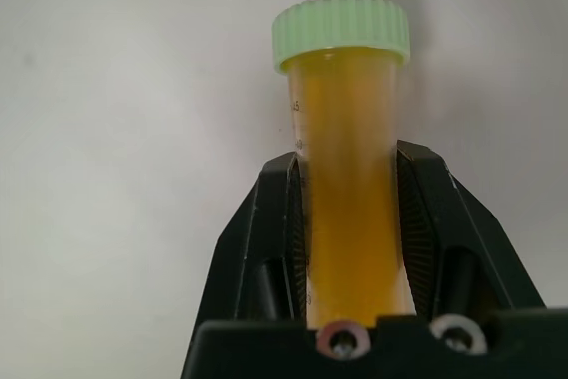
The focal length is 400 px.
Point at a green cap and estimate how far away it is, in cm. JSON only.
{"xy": [341, 28], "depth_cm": 8.2}
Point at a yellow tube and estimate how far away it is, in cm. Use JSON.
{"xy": [347, 196], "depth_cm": 8.5}
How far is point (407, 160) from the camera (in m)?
0.086
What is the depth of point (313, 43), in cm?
8.3
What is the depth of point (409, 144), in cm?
9.9
